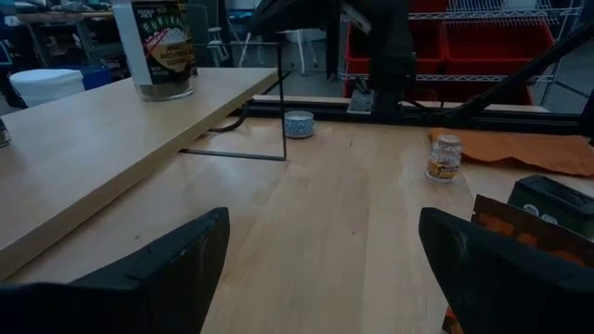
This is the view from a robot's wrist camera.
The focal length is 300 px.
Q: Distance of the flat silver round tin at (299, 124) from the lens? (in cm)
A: Approx. 57 centimeters.
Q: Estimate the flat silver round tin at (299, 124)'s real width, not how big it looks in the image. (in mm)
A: Approx. 54 millimeters.
